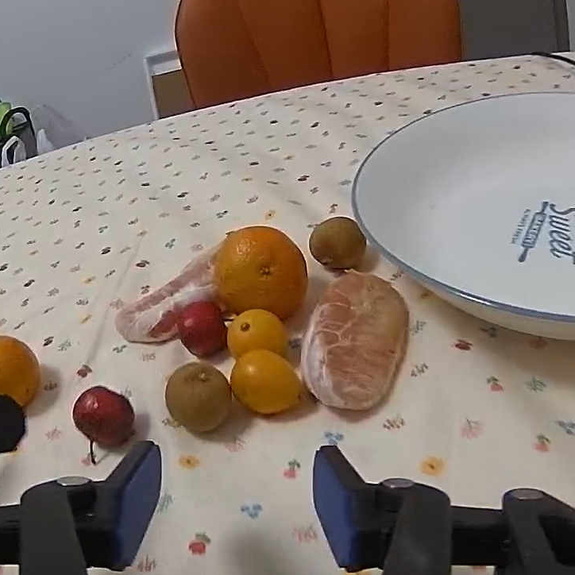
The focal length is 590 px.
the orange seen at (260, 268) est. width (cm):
4.2
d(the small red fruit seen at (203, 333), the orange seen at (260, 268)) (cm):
3.8
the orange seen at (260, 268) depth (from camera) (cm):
25.5
